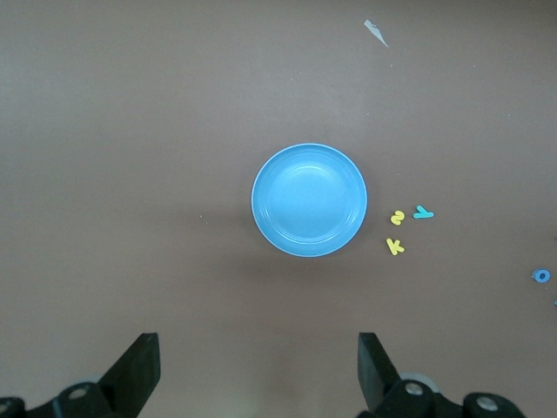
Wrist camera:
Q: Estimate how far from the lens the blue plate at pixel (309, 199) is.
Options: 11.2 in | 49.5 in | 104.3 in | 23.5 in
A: 23.5 in
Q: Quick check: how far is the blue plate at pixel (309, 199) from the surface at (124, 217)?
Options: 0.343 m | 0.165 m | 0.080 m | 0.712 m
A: 0.343 m
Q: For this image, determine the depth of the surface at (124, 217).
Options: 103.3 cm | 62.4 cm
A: 62.4 cm
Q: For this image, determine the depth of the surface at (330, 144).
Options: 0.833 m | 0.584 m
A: 0.584 m
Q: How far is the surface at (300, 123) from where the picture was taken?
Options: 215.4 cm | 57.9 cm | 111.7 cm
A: 57.9 cm
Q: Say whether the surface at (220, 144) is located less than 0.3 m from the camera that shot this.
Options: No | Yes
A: No
